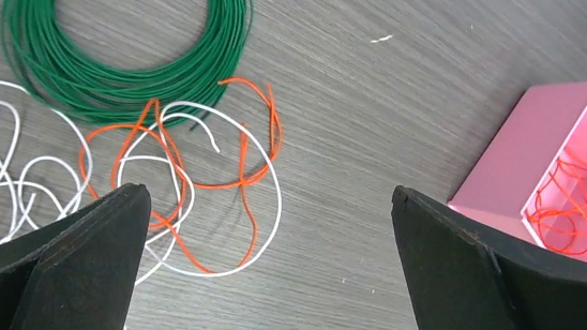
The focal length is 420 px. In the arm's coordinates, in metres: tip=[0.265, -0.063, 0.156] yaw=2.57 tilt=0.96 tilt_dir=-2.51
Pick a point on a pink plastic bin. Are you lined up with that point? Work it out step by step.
Pink plastic bin: pixel (555, 120)
Where the gripper would land if lowered vertically: (173, 171)
Error right in the image ≈ 0.329 m
Error up in the image ≈ 0.039 m
Image right, in the arm's axes = (cos(yaw), sin(yaw)) = (cos(2.57), sin(2.57)) = (-0.841, 0.541)
Image up, in the arm's axes = (-sin(yaw), cos(yaw)) = (-0.541, -0.841)
Move = error right × image right + error up × image up = 0.329 × (-0.841, 0.541) + 0.039 × (-0.541, -0.841) = (-0.298, 0.145) m
Goal = tip + move = (0.265, -0.063) + (-0.298, 0.145) = (-0.033, 0.082) m
Length of the move = √((-0.298)² + 0.145²) = 0.331 m
Lined up (within 0.02 m)? 0.331 ≥ 0.02, so no
